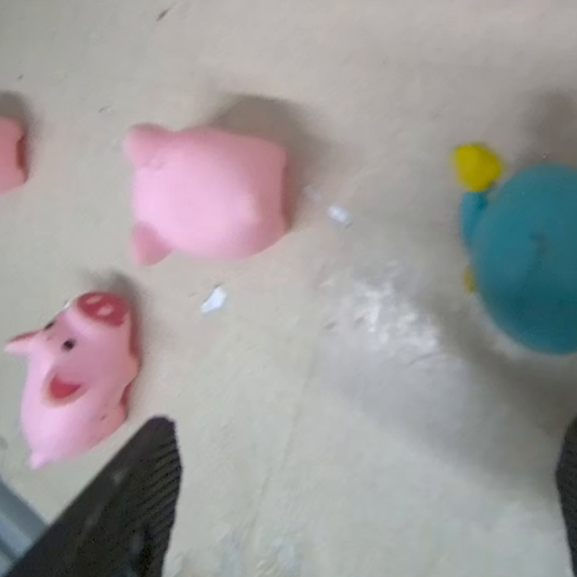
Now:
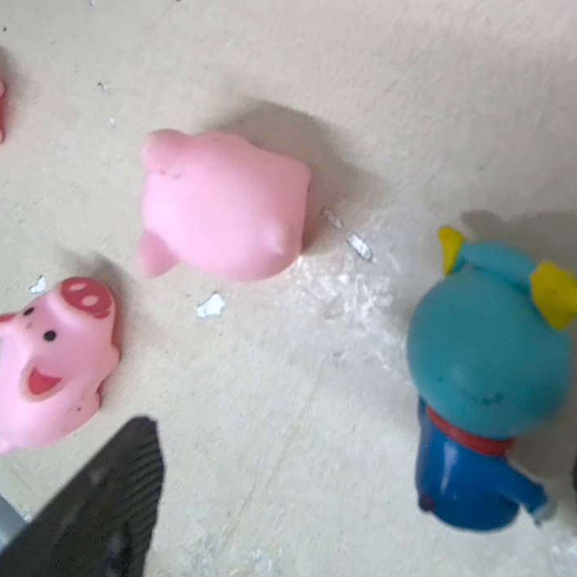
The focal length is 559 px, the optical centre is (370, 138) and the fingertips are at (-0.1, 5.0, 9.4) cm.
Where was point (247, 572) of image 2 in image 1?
[271, 563]
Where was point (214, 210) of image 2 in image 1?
[194, 192]
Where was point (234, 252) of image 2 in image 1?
[216, 229]
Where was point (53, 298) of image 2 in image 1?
[72, 312]
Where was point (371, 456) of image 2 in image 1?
[371, 422]
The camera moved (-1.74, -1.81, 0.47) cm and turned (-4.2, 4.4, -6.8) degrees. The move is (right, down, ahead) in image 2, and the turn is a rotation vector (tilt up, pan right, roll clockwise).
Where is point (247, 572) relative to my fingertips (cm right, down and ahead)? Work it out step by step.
Match in image 1: (271, 563)
Lens distortion: small
With the camera's turn undone = (271, 563) rotated by (4.2, -4.4, 6.8) degrees = (186, 493)
Disparity in y = 493 - 572 = -79 px
Pixels from centre = 493 - 138 = 355 px
Depth = (focal length × move down - pixels from centre × move ahead) / disparity = (559 × (-1.81) - 355 × 0.47) / (-79) = (-1011.79 - 166.85) / (-79) = -1178.64 / (-79) = 14.9 cm
Right of the camera ≈ -3.3 cm
Down from the camera ≈ 10.9 cm
From the fingertips = (right, down, depth) - fingertips = (-3.3, 10.9, 14.9) - (-0.1, 5.0, 9.4) = (-3.2, 5.9, 5.5) cm
Between the fingers? no
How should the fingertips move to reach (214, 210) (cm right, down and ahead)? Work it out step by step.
Match in image 1: (194, 192)
Lens distortion: small
With the camera's turn undone = (194, 192) rotated by (4.2, -4.4, 6.8) degrees = (143, 128)
Disparity in y = 128 - 210 = -82 px
Pixels from centre = 128 - 138 = -10 px
Depth = (focal length × move down - pixels from centre × move ahead) / disparity = (559 × (-1.81) - (-10) × 0.47) / (-82) = (-1011.79 - (-4.7)) / (-82) = -1007.09 / (-82) = 12.3 cm
Right of the camera = (x - centre x) × depth / focal length = (214 - 370) × 12.3 / 559 = -3.4 cm
Down from the camera = (y - centre y) × depth / focal length = (210 - 138) × 12.3 / 559 = 1.6 cm
From the fingertips = (right, down, depth) - fingertips = (-3.4, 1.6, 12.3) - (-0.1, 5.0, 9.4) = (-3.3, -3.4, 2.9) cm
Between the fingers? no
